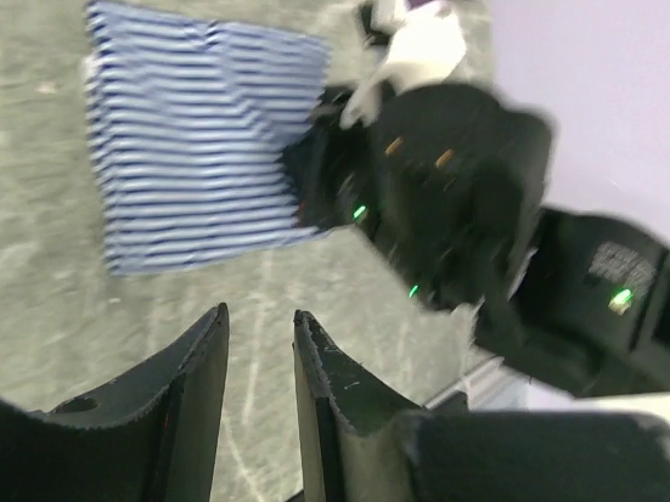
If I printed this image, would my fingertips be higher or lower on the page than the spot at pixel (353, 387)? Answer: higher
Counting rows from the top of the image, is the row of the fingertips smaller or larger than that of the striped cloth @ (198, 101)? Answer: larger
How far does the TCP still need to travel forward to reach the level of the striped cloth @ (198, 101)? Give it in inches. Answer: 10.8
